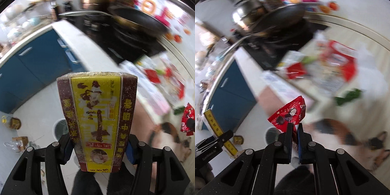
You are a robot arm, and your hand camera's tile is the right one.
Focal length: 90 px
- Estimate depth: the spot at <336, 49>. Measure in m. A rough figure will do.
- 0.29 metres
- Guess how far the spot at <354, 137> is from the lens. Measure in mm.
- 184 millimetres
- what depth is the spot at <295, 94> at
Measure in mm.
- 251 millimetres
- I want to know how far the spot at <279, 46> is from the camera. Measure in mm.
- 415 millimetres
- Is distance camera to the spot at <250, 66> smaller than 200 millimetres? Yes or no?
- no
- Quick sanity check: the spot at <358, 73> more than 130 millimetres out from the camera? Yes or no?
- yes
